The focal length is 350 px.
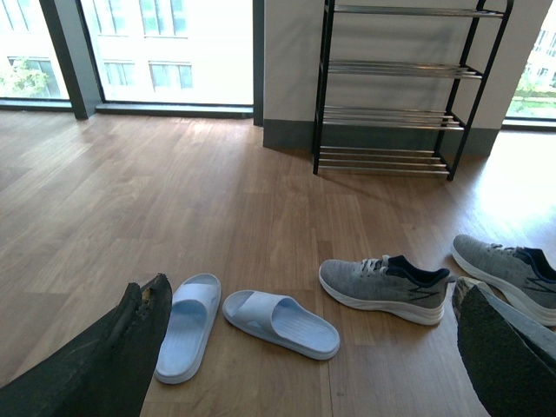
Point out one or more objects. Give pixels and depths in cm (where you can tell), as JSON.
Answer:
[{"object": "slides", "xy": [280, 324], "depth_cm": 66.1}, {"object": "grey-skirted wall", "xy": [291, 61]}]

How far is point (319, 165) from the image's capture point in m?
1.31

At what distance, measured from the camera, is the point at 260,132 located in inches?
63.69

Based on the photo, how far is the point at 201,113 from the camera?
5.891ft

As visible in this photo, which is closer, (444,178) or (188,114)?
(444,178)

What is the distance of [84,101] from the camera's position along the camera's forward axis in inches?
69.30

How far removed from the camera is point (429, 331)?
675 mm

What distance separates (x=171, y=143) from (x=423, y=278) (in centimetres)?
117.0

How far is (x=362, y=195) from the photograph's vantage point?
3.603 ft

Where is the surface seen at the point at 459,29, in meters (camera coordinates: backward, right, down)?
(-1.199, 0.634, -0.641)

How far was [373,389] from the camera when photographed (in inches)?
22.82

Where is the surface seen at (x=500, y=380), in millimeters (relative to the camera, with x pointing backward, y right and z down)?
(-80, 52, 39)

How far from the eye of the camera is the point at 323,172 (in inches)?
49.14

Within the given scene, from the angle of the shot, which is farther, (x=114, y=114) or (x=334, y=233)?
(x=114, y=114)

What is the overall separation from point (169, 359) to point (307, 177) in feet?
2.54

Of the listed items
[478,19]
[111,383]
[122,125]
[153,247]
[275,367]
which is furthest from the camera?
[122,125]

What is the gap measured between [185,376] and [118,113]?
1644 mm

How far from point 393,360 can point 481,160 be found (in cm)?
105.8
